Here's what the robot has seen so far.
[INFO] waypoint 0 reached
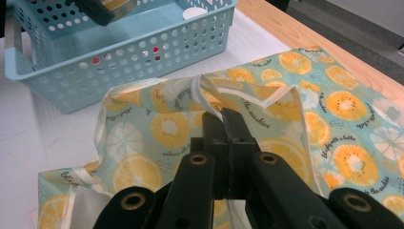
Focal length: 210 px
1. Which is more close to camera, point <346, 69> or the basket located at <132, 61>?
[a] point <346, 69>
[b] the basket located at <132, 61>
b
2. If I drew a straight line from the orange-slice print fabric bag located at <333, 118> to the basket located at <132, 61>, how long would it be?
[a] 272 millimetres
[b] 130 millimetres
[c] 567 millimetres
a
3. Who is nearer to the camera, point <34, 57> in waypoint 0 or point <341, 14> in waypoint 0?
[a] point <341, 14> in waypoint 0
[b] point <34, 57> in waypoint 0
b
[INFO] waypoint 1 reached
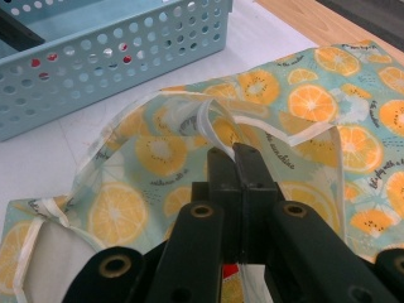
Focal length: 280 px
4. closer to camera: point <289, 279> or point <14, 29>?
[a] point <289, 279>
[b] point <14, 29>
a
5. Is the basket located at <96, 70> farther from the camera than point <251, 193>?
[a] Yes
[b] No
a
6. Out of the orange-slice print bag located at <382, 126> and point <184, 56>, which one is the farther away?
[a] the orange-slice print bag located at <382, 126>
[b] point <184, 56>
b
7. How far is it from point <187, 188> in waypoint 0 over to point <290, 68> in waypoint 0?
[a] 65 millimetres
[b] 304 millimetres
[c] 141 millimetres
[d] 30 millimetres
b
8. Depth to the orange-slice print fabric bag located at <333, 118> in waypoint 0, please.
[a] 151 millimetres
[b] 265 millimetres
b
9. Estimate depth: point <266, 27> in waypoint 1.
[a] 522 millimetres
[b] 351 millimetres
b
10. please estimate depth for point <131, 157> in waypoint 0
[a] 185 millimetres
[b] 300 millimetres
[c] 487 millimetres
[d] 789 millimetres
a
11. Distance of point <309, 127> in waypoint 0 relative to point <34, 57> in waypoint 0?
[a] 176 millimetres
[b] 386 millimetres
b
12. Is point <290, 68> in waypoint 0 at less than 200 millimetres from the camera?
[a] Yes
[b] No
b
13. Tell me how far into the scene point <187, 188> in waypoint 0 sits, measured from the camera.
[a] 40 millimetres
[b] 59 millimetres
b
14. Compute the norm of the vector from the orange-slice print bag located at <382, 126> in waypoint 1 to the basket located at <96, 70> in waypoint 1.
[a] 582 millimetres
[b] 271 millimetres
b
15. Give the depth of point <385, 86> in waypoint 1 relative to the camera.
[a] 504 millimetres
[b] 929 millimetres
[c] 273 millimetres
c
